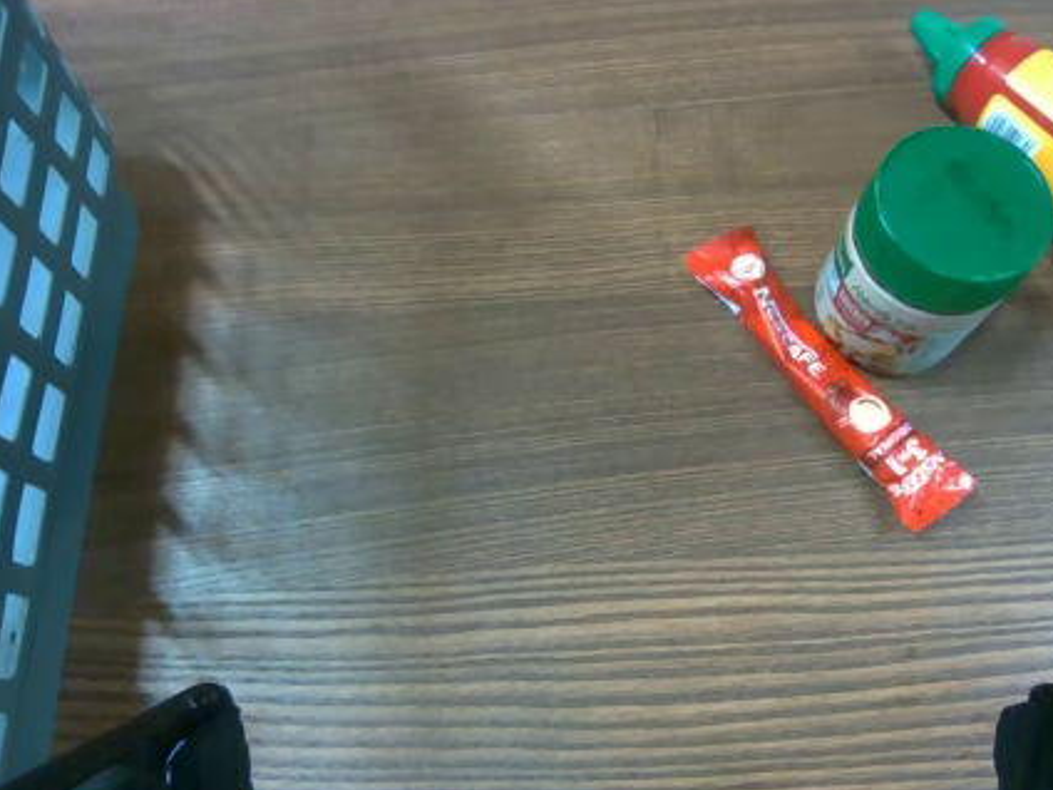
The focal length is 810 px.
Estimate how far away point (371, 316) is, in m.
0.35
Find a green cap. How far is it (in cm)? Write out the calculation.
Position in the image: (957, 217)
Edges: (885, 286), (1020, 151)
Apparent size = sqrt((1020 - 885)^2 + (286 - 151)^2) = 191 px
Real size ≈ 6.9 cm
Distance = focal length * real size / apparent size = 810 * 6.9 / 191 = 29.3 cm
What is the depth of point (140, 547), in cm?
31.9
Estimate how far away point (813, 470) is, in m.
0.34
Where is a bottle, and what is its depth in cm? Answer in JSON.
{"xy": [1012, 88], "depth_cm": 35.8}
